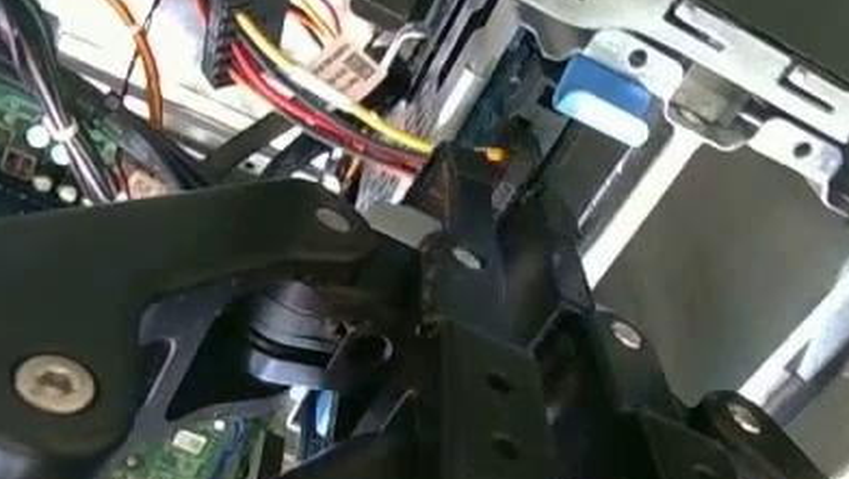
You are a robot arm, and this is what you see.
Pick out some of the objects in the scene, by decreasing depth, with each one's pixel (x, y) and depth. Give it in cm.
- black cable: [221, 161], 27.6 cm
- blue plastic latch: [592, 94], 14.4 cm

